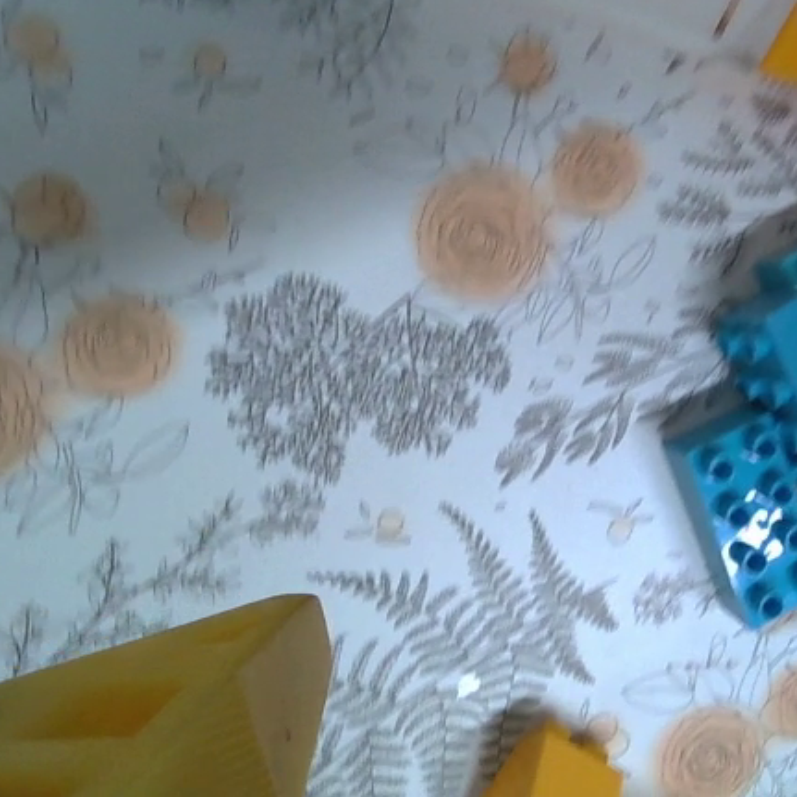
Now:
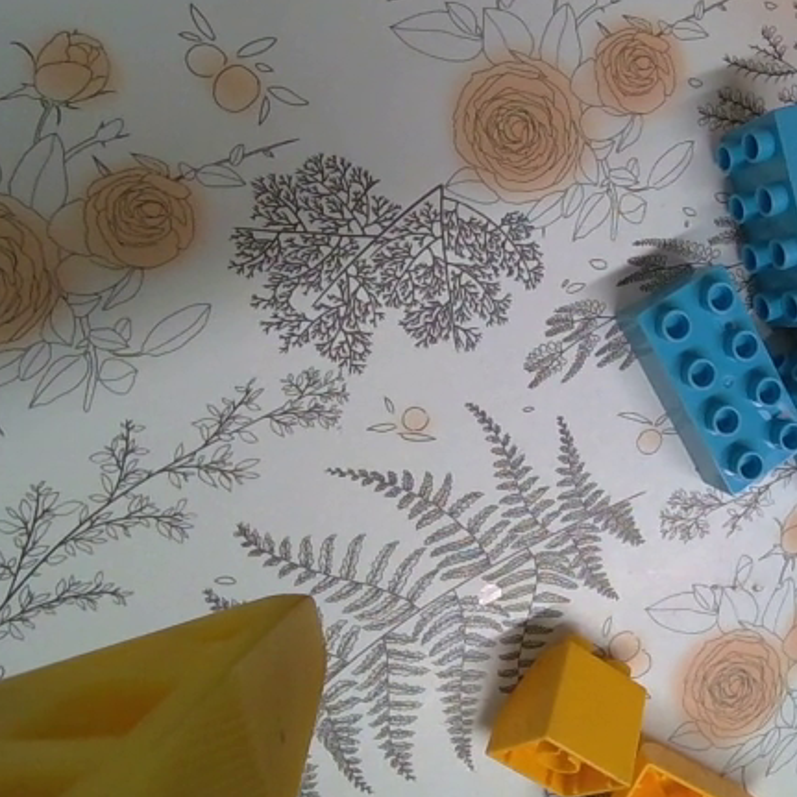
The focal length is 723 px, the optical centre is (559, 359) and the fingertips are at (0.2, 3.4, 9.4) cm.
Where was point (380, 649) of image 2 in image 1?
[363, 745]
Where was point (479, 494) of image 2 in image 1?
[455, 591]
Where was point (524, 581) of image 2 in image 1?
[501, 672]
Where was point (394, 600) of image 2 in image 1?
[375, 697]
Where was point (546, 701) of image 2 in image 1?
[525, 786]
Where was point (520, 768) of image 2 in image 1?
out of view
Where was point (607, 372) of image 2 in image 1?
[576, 467]
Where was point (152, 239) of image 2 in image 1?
[130, 368]
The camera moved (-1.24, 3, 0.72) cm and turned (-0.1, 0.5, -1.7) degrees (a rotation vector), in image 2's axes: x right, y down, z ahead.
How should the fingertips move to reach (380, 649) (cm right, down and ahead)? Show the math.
Match in image 1: (363, 745)
Lens distortion: small
With the camera's turn undone = (363, 745) rotated by (0.1, -0.5, 1.7) degrees = (345, 738)
Parallax in y = 738 - 649 = 89 px
Pixels from centre = 738 - 359 = 379 px
Depth = (focal length × move down - pixels from centre × move ahead) / parallax = (723 × 3 - 379 × 0.72) / 89 = (2169 - 272.88) / 89 = 1896.12 / 89 = 21.3 cm
Right of the camera = (x - centre x) × depth / focal length = (380 - 559) × 21.3 / 723 = -5.3 cm
Down from the camera = (y - centre y) × depth / focal length = (649 - 359) × 21.3 / 723 = 8.5 cm
Offset = (right, down, depth) - fingertips = (-5.3, 8.5, 21.3) - (0.2, 3.4, 9.4) = (-5.5, 5.1, 11.9) cm
Is that point where the fingertips would close? no
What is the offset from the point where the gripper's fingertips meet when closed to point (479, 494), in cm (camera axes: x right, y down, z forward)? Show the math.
Match in image 1: (455, 591)
Lens distortion: small
With the camera's turn undone = (455, 591) rotated by (0.1, -0.5, 1.7) degrees = (442, 587)
Parallax in y = 587 - 494 = 93 px
Pixels from centre = 587 - 359 = 228 px
Depth = (focal length × move down - pixels from centre × move ahead) / parallax = (723 × 3 - 228 × 0.72) / 93 = (2169 - 164.16) / 93 = 2004.84 / 93 = 21.6 cm
Right of the camera = (x - centre x) × depth / focal length = (479 - 559) × 21.6 / 723 = -2.4 cm
Down from the camera = (y - centre y) × depth / focal length = (494 - 359) × 21.6 / 723 = 4.0 cm
Offset = (right, down, depth) - fingertips = (-2.4, 4.0, 21.6) - (0.2, 3.4, 9.4) = (-2.6, 0.6, 12.2) cm
Is that point where the fingertips would close? no
